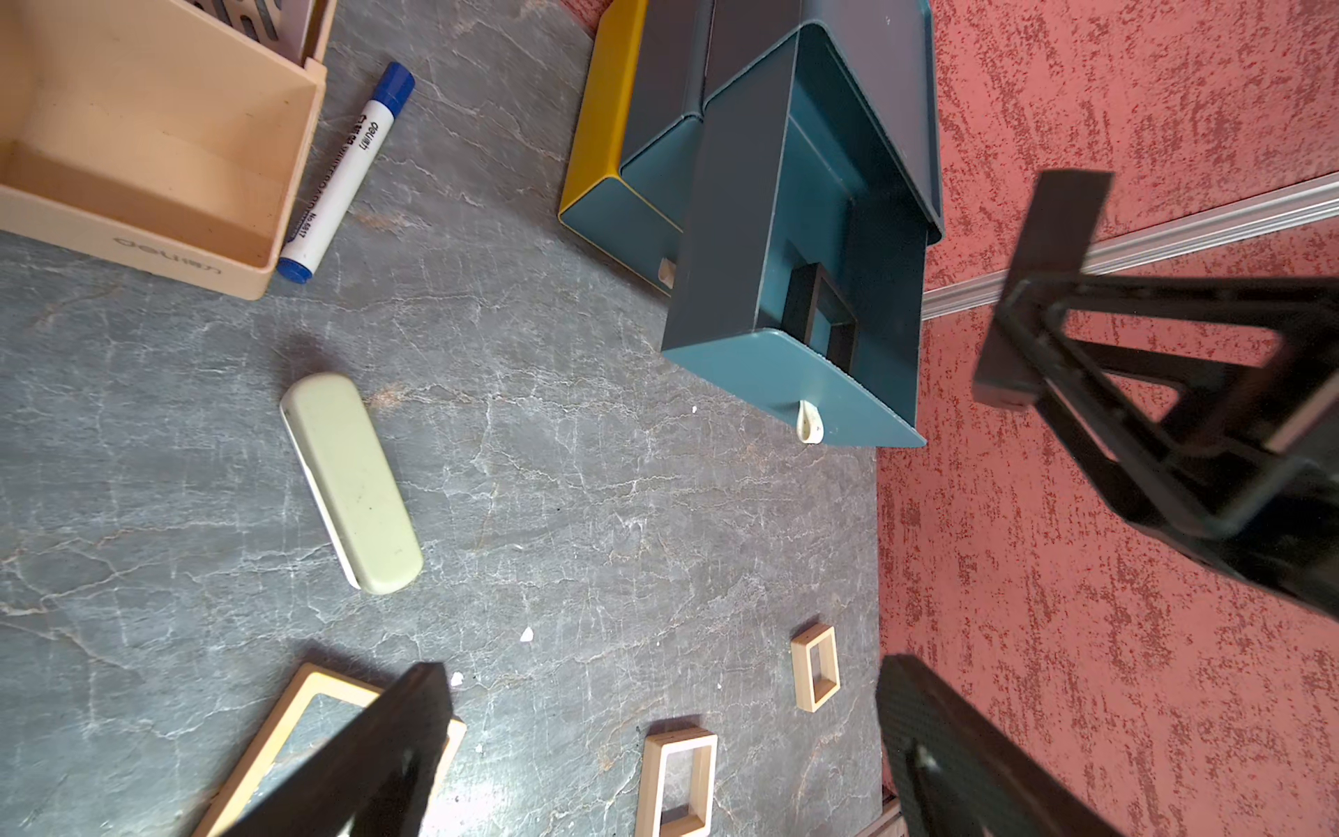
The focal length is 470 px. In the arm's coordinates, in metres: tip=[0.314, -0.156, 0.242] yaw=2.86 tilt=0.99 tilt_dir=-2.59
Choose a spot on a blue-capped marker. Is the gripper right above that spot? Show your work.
Blue-capped marker: pixel (337, 190)
Where the gripper would land: (378, 586)
Error right in the picture ≈ -0.034 m
Error up in the picture ≈ 0.194 m
Picture right, in the arm's axes = (cos(yaw), sin(yaw)) = (cos(2.86), sin(2.86)) = (-0.961, 0.278)
Picture up, in the arm's axes = (-sin(yaw), cos(yaw)) = (-0.278, -0.961)
Move = error right * picture right + error up * picture up = -0.034 * (-0.961, 0.278) + 0.194 * (-0.278, -0.961) = (-0.021, -0.196) m
New position = tip + move = (0.314, -0.156) + (-0.021, -0.196) = (0.293, -0.352) m
Distance to move = sqrt((-0.021)^2 + (-0.196)^2) = 0.197 m
Lined up (within 0.02 m)? 0.197 >= 0.02, so no
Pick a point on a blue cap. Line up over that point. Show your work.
Blue cap: pixel (392, 91)
Where the gripper would land: (378, 586)
Error right in the picture ≈ -0.014 m, ignoring height (the point only appears right of the landing spot because of the viewpoint)
Error up in the picture ≈ 0.265 m
Picture right, in the arm's axes = (cos(yaw), sin(yaw)) = (cos(2.86), sin(2.86)) = (-0.961, 0.278)
Picture up, in the arm's axes = (-sin(yaw), cos(yaw)) = (-0.278, -0.961)
Move = error right * picture right + error up * picture up = -0.014 * (-0.961, 0.278) + 0.265 * (-0.278, -0.961) = (-0.060, -0.259) m
New position = tip + move = (0.314, -0.156) + (-0.060, -0.259) = (0.254, -0.415) m
Distance to move = sqrt((-0.060)^2 + (-0.259)^2) = 0.266 m
Lined up before moving (within 0.02 m)? 0.266 >= 0.02, so no
